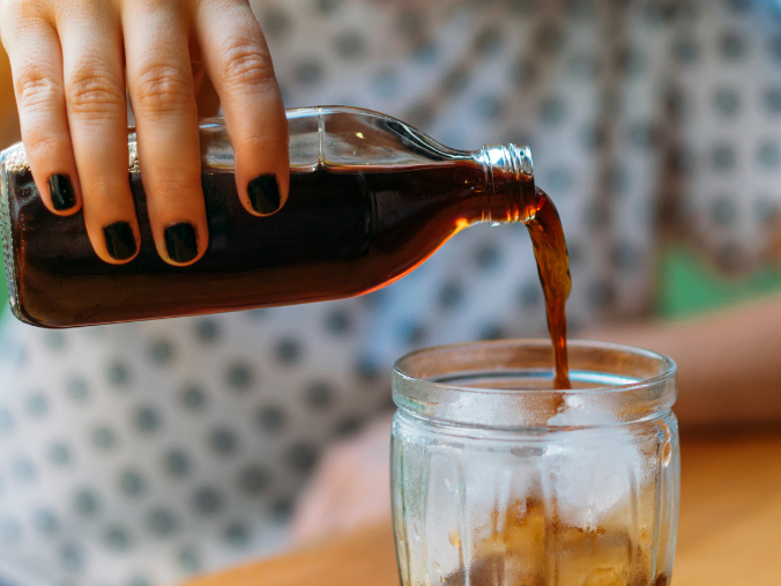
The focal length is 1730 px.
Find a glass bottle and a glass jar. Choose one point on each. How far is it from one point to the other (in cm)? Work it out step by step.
Glass bottle: at (279, 253), depth ≈ 49.7 cm
Glass jar: at (535, 512), depth ≈ 49.1 cm
Difference across the image ≈ 10.5 cm
Depth difference = 49.7 − 49.1 = 0.6 cm
Distance = √(difference across the image² + depth difference²) = √(10.5² + 0.6²) = 10.5 cm
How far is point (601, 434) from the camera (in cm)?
50.0
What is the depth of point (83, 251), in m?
0.48
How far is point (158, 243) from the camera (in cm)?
47.4
